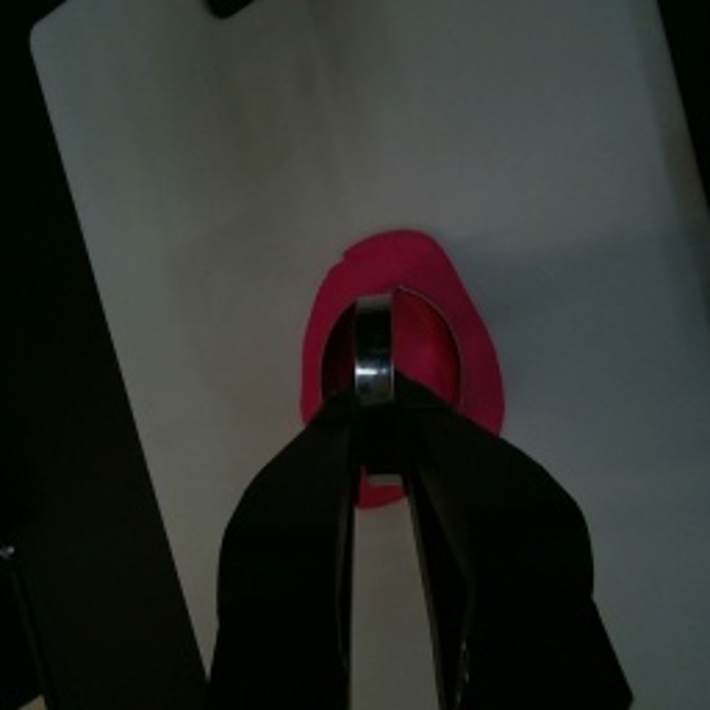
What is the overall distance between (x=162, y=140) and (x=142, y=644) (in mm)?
180

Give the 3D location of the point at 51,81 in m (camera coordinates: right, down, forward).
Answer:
(-0.132, -0.090, 0.189)

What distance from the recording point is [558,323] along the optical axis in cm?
16.9

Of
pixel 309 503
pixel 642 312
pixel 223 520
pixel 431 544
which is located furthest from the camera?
pixel 223 520

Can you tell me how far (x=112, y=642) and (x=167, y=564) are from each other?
4.7 centimetres

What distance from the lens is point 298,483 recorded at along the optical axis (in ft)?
0.284

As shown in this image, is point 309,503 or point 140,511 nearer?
point 309,503

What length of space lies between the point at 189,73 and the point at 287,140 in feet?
0.154

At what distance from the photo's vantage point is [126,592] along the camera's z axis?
21.1 cm

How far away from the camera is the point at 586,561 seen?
7.0 cm

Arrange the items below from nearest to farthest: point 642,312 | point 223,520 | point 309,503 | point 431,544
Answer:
point 309,503 → point 431,544 → point 642,312 → point 223,520

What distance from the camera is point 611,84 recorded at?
0.516ft

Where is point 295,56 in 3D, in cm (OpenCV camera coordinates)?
(-2.3, -9.0, 17.3)

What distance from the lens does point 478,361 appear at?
16.9 centimetres

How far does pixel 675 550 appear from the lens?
171 mm

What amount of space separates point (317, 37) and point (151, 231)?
0.307ft

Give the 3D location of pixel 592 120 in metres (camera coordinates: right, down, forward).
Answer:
(0.089, -0.065, 0.160)

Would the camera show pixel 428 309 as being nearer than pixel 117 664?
Yes

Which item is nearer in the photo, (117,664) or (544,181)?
(544,181)

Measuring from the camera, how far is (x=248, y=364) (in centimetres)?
18.9

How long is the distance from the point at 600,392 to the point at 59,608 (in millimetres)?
265

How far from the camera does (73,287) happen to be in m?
0.199

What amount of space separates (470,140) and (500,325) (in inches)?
2.18
